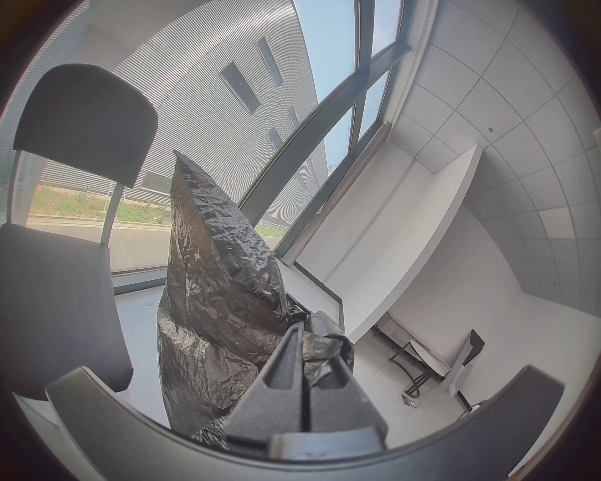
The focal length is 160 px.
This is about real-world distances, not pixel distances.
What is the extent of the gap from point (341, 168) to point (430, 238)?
5.247 feet

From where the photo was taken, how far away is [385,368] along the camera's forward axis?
4.886ft

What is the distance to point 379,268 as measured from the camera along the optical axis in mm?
2088

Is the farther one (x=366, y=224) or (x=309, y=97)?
(x=366, y=224)

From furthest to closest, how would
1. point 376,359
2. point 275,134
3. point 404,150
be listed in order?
point 404,150
point 376,359
point 275,134

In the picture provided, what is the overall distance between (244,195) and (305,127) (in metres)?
0.63

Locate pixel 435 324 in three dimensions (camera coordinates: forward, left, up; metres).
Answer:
(1.939, -2.158, -1.315)

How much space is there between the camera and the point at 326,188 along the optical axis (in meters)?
2.33

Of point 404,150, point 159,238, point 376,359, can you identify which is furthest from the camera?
point 404,150

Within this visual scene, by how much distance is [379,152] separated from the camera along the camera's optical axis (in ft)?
7.85

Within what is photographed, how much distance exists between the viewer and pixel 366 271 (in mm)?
2473

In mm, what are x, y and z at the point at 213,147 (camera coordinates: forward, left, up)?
(629, 403, 436)

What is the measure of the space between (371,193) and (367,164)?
509 mm

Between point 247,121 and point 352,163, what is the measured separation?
2001mm

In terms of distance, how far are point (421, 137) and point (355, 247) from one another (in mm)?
2052

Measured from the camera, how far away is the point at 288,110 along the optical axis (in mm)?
803

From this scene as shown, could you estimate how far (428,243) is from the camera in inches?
51.45

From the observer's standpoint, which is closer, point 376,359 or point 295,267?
point 376,359

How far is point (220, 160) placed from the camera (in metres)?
0.71

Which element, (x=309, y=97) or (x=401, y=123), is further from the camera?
(x=401, y=123)

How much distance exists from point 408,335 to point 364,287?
3.983 ft

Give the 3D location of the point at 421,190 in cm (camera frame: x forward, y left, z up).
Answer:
(222.9, -199.8, 85.5)

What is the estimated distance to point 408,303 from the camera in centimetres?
211.2
